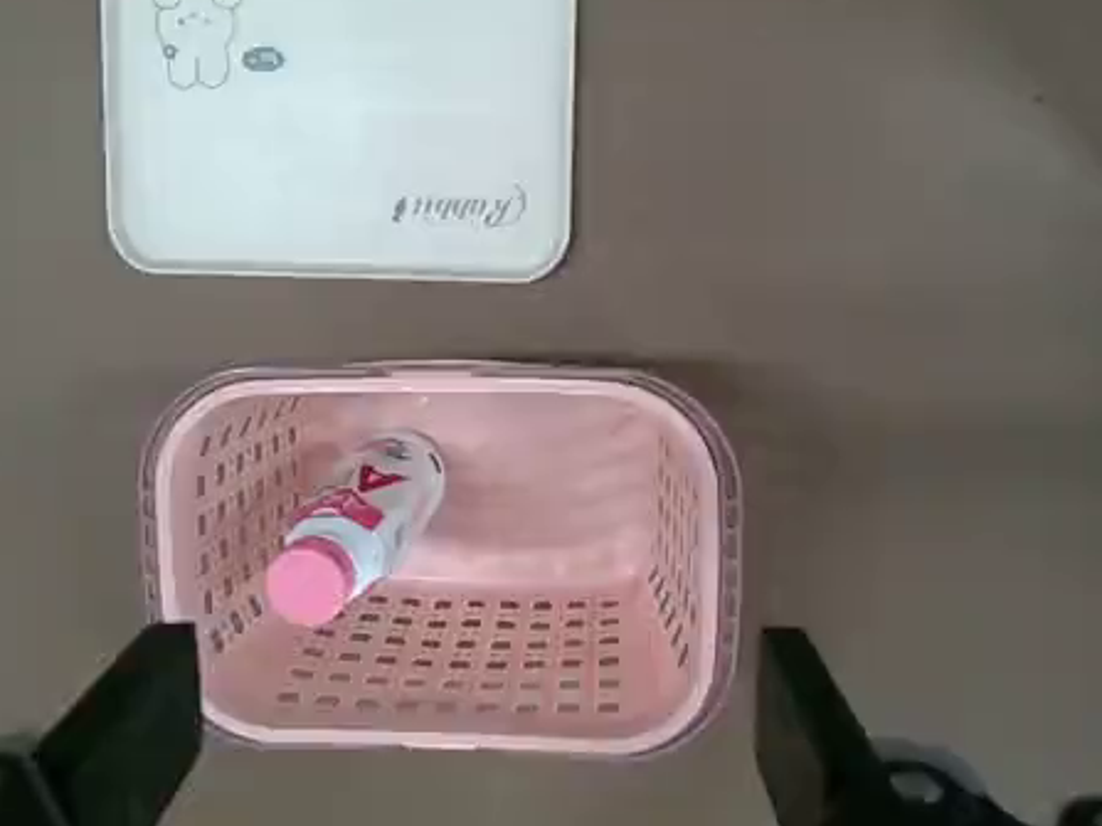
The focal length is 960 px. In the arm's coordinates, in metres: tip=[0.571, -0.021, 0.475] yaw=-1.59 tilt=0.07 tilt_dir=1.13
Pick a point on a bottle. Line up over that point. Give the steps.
Bottle: at (346, 538)
Spot straight below the gripper: (570, 373)
Error right in the image ≈ -0.110 m
Error up in the image ≈ -0.082 m
Image right, in the arm's axes = (cos(yaw), sin(yaw)) = (cos(-1.59), sin(-1.59)) = (-0.019, -1.000)
Image up, in the arm's axes = (-sin(yaw), cos(yaw)) = (1.000, -0.019)
Move = error right × image right + error up × image up = -0.110 × (-0.019, -1.000) + (-0.082) × (1.000, -0.019) = (-0.080, 0.112) m
Goal = tip + move = (0.571, -0.021) + (-0.080, 0.112) = (0.491, 0.091) m
Length of the move = √((-0.080)² + 0.112²) = 0.138 m
Lined up before the move (within 0.02 m)? 0.138 ≥ 0.02, so no
